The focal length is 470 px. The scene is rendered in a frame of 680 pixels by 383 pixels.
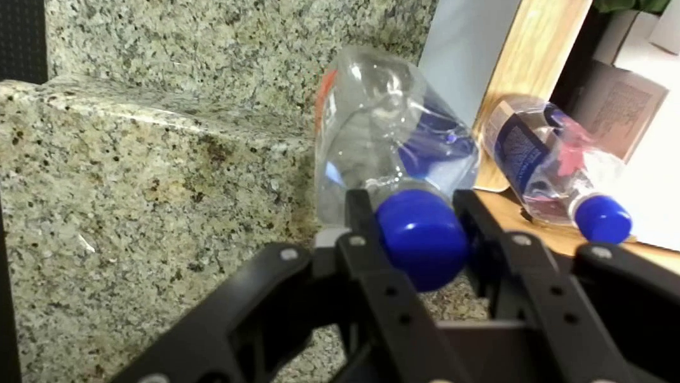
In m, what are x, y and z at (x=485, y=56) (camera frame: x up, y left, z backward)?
(0.102, -0.111, -0.354)

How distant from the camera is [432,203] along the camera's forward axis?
15.2 cm

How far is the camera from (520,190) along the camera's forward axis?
358mm

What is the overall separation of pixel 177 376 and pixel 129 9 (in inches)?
22.68

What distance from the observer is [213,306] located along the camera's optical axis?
0.327 ft

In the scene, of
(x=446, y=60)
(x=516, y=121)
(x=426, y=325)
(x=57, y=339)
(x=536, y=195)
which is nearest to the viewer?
(x=426, y=325)

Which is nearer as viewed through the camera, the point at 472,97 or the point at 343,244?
the point at 343,244

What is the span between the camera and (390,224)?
14.6cm

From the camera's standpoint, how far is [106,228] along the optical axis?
0.56m

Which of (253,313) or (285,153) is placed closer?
(253,313)

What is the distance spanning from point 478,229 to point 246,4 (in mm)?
495

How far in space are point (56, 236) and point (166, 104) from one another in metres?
0.21

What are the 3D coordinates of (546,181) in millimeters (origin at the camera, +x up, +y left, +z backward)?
(7, -149, -338)

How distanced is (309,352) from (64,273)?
33.7cm

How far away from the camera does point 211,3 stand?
550mm

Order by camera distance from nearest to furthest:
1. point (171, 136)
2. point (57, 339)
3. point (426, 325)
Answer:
point (426, 325) < point (171, 136) < point (57, 339)

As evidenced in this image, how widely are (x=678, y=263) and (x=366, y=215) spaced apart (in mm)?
448

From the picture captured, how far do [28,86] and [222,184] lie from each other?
0.744 feet

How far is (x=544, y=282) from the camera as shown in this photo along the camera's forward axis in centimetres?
10.3

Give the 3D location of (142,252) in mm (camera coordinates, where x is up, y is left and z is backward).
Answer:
(-76, 244, -573)

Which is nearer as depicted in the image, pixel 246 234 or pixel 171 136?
pixel 171 136

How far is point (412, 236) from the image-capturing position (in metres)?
0.14

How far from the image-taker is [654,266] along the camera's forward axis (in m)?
0.12
